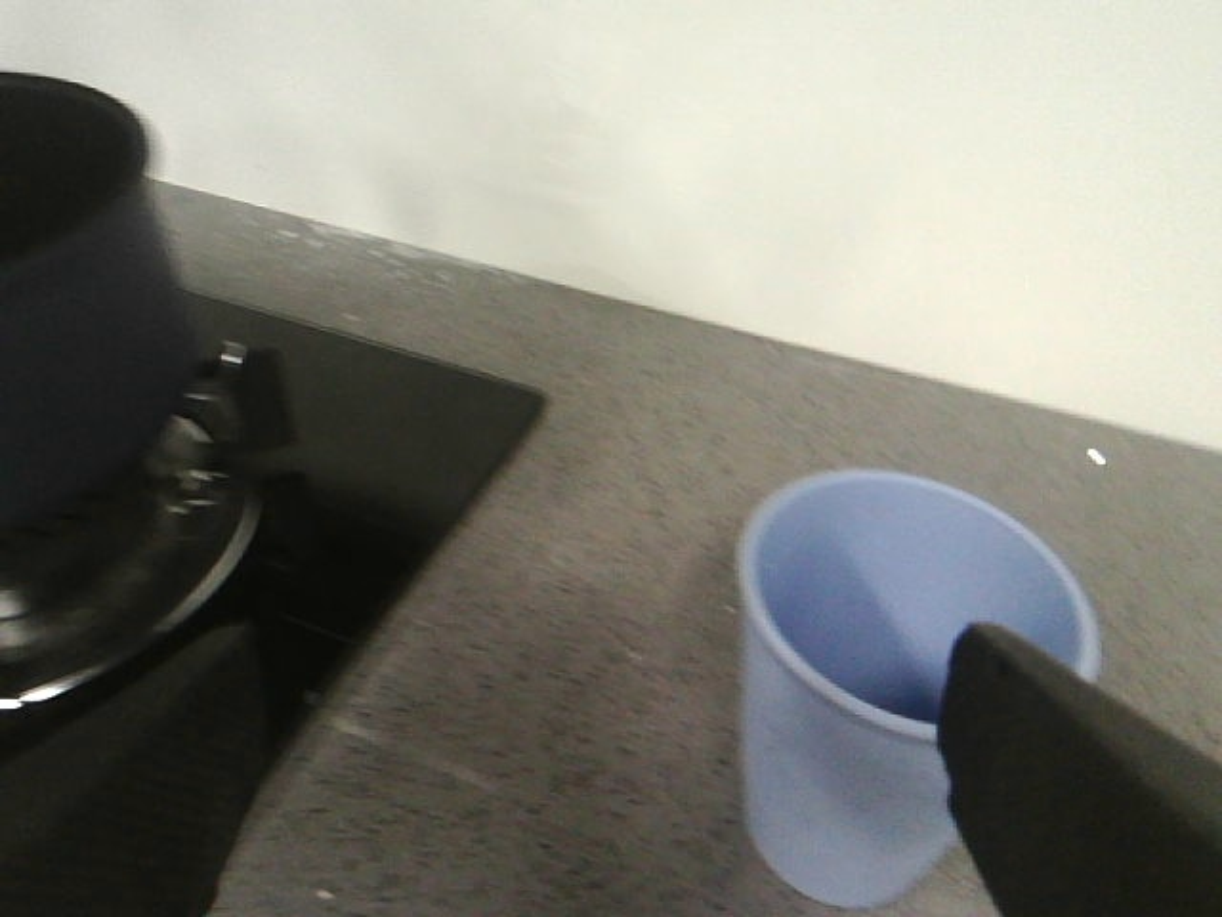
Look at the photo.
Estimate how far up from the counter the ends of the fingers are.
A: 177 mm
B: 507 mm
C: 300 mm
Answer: A
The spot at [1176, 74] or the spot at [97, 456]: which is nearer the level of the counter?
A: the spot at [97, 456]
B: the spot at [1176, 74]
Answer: A
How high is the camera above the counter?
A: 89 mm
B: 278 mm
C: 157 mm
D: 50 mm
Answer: B
